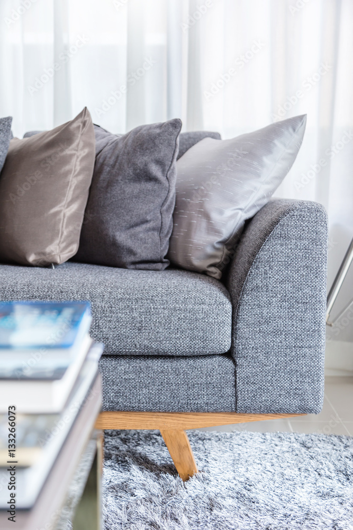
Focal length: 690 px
### What's the camera depth reading for the dark gray velvet pillow seen at <131, 197>?
about 1.8m

### In this picture, how far from the camera is the surface at <110, 403>?
about 1.5m

### How far from the camera would you say the wooden sofa leg is?
about 1.6m

### So how far away from us is the light gray silk pillow seen at <228, 191> in this picture?
about 1.7m

### Distance between the dark gray velvet pillow seen at <131, 197> and the wooden sofa leg seen at <180, 452> please
about 0.6m

### Of the surface at <216, 174> and the surface at <274, 246>, which has the smaller depth?
the surface at <274, 246>

### Give me the range from the camera to the surface at <60, 285>.
about 1.6m

